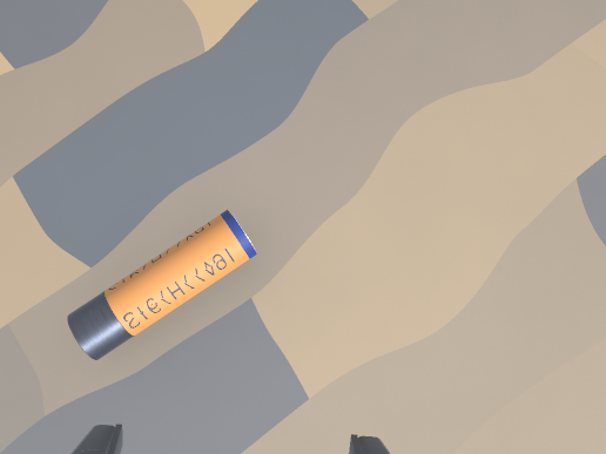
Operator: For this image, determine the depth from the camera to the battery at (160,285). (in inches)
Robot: Depth: 8.2 in.
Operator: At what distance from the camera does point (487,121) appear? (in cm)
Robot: Around 23.6 cm.
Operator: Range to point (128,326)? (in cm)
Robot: Estimated at 20.7 cm.
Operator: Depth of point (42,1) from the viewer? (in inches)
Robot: I'd say 10.2 in.
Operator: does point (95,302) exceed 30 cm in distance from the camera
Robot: no
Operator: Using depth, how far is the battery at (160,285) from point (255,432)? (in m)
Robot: Around 0.057 m, point to point.
